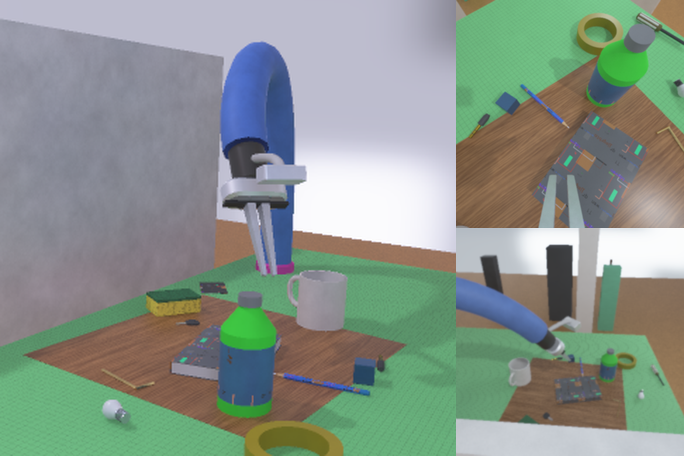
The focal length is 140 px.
Give the depth of the cube at 508,103 relative to the camera. I need it in cm. Tell me briefly. -> Close to 24.6cm.
Where along the depth axis is the bottle at 620,66, counting from the camera, in cm? Tell me briefly. -> Somewhere near 18.4cm.
Out of the book at 595,171 and the hex key at 679,143, which is closer in? Answer in a sentence. -> Pretty sure it's the book.
If I'm looking through this camera, how far away is the bulb at 683,89, in cm? Tell me briefly. -> 29.6cm from the camera.
